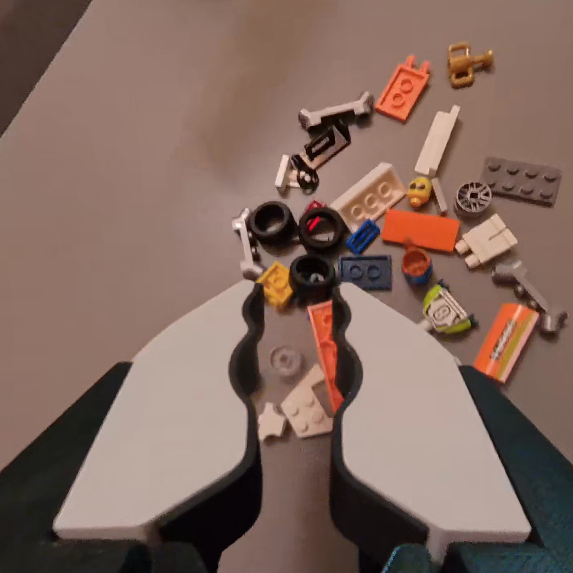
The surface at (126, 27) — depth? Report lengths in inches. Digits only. 10.5
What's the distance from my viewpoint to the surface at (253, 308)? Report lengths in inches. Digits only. 4.8
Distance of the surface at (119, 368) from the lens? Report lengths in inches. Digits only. 3.6
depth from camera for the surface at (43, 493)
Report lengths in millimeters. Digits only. 65
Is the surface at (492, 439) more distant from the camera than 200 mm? No
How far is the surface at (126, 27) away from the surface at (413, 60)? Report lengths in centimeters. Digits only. 16.3
